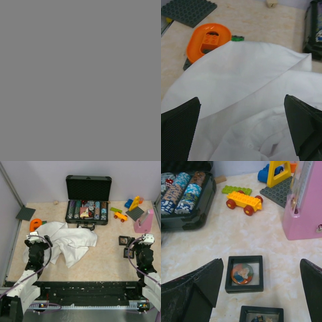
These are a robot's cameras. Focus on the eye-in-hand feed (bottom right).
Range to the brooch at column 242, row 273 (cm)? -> 28.5 centimetres.
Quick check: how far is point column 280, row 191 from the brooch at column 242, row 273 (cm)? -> 28.1 centimetres.
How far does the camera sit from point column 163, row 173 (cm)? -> 50.8 centimetres.
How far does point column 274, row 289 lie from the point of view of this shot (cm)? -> 26.6 centimetres.
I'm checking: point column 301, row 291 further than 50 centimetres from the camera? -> No.
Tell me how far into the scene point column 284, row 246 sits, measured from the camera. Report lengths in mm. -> 321 millimetres.
